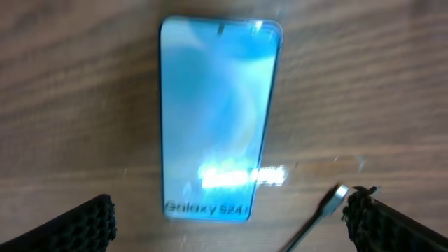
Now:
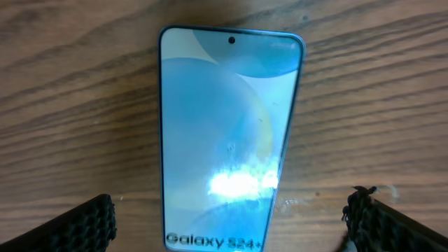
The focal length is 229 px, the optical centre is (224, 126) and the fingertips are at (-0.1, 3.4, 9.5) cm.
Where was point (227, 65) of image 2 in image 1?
[217, 52]
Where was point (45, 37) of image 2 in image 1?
[58, 29]
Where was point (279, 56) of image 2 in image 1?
[260, 44]
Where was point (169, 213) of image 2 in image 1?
[167, 184]
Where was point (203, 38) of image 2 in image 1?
[197, 28]
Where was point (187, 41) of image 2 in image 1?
[183, 30]
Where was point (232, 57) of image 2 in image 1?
[221, 44]
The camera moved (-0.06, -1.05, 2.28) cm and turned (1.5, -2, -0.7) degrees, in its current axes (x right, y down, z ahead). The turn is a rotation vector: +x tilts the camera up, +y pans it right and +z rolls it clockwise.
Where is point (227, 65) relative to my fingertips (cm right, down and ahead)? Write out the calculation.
Same point in image 1: (217, 52)
Lens distortion: small
With the camera's turn undone = (217, 52) rotated by (-1.5, 2, 0.7) degrees = (226, 59)
Parallax in y = 59 − 65 = -6 px, too small to triangulate
Depth ≈ 11.7 cm
Right of the camera = (x − centre x) × depth ÷ focal length = (227 − 224) × 11.7 ÷ 229 = 0.2 cm
Down from the camera = (y − centre y) × depth ÷ focal length = (65 − 126) × 11.7 ÷ 229 = -3.1 cm
From the fingertips = (right, down, depth) − fingertips = (0.2, -3.1, 11.7) − (-0.1, 3.4, 9.5) = (0.3, -6.5, 2.2) cm
Between the fingers? no
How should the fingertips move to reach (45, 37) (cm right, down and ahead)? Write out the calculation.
Same point in image 1: (58, 29)
Lens distortion: small
With the camera's turn undone = (58, 29) rotated by (-1.5, 2, 0.7) degrees = (73, 36)
Parallax in x = 73 − 45 = 28 px
Pixels from centre = 73 − 224 = -151 px
Depth = (focal length × move right − pixels from centre × move ahead) ÷ parallax = (229 × (-0.06) − (-151) × 2.28) ÷ 28 = (-13.74 − (-344.28)) ÷ 28 = 330.54 ÷ 28 = 11.8 cm
Right of the camera ≈ -9.4 cm
Down from the camera ≈ -4.7 cm
From the fingertips = (right, down, depth) − fingertips = (-9.4, -4.7, 11.8) − (-0.1, 3.4, 9.5) = (-9.3, -8.1, 2.3) cm
Between the fingers? no
